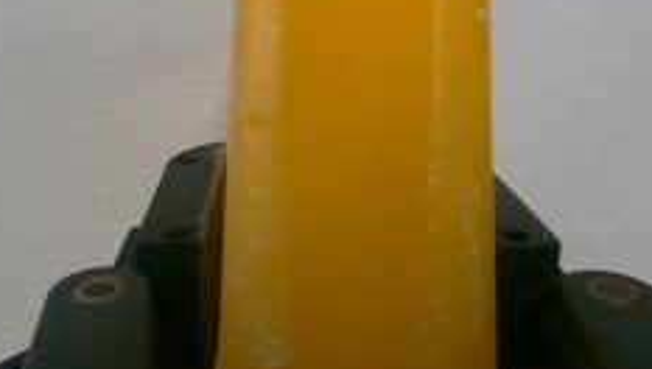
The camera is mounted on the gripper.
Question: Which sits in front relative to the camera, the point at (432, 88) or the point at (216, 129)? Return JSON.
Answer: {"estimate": "point at (432, 88)"}

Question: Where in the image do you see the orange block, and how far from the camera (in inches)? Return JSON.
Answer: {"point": [359, 211], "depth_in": 2.9}

